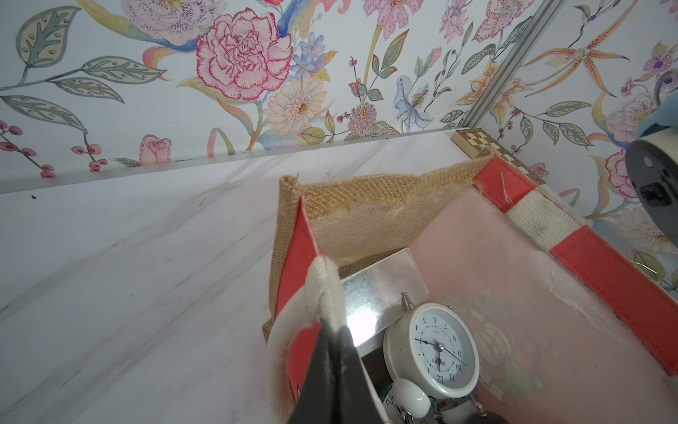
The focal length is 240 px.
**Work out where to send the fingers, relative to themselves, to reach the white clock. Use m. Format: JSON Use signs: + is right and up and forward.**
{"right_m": 0.088, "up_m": -0.121, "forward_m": 0.081}

